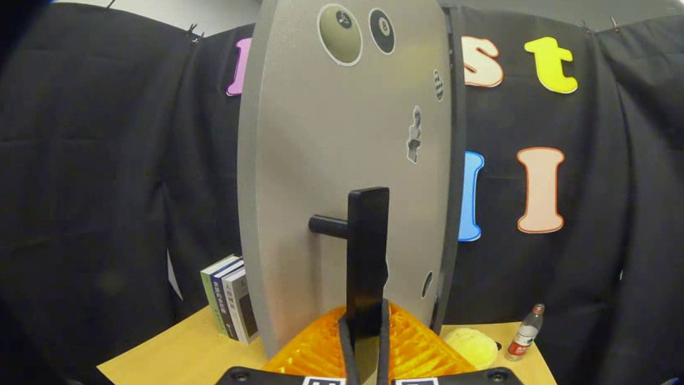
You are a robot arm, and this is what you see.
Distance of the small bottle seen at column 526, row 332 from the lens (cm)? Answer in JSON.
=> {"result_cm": 52.5}
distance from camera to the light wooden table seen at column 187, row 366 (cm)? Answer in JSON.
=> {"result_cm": 51.1}
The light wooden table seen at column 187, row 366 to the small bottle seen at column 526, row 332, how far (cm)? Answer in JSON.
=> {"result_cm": 95.9}
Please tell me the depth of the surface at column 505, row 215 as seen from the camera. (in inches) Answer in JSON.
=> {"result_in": 29.2}
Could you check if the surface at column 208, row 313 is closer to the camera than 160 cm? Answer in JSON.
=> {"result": true}
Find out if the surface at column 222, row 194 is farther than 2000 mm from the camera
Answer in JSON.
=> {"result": false}
